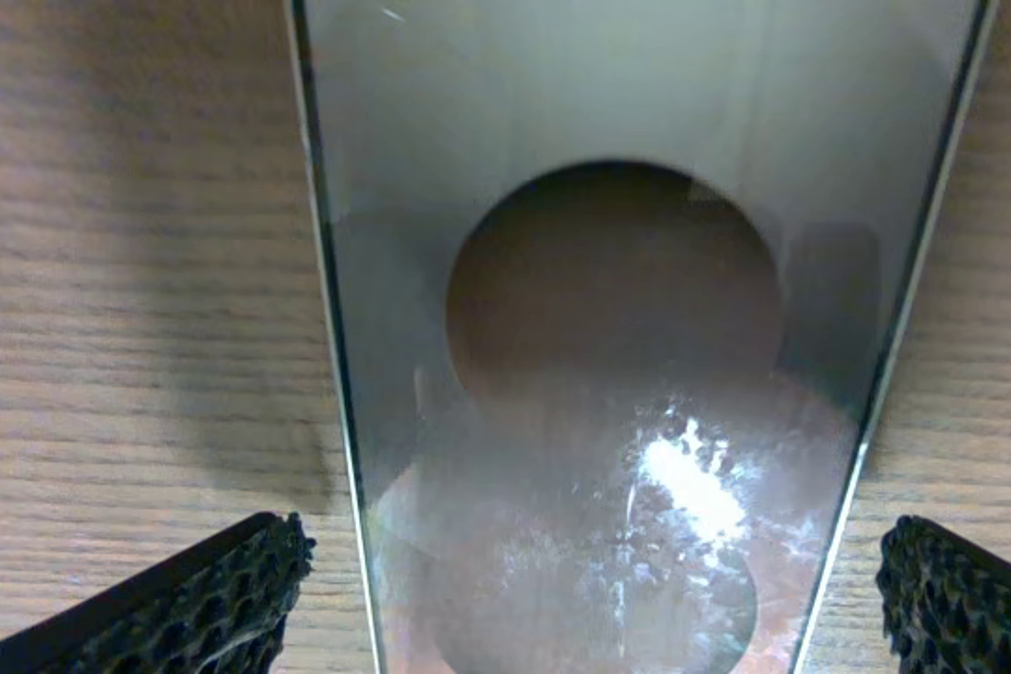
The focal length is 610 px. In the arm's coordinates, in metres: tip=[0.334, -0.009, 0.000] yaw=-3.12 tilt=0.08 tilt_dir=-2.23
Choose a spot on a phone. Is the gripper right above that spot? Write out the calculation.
Phone: at (630, 178)
Spot straight below the gripper: (586, 513)
Offset right in the picture ≈ 0.005 m
Offset up in the picture ≈ 0.056 m
Picture right, in the arm's axes = (cos(yaw), sin(yaw)) = (cos(-3.12), sin(-3.12)) = (-1.000, -0.022)
Picture up, in the arm's axes = (-sin(yaw), cos(yaw)) = (0.022, -1.000)
Move = offset right × picture right + offset up × picture up = 0.005 × (-1.000, -0.022) + 0.056 × (0.022, -1.000) = (-0.004, -0.056) m
Goal = tip + move = (0.334, -0.009) + (-0.004, -0.056) = (0.330, -0.065) m
Length of the move = √((-0.004)² + (-0.056)²) = 0.056 m
Lined up (within 0.02 m)? 0.056 ≥ 0.02, so no
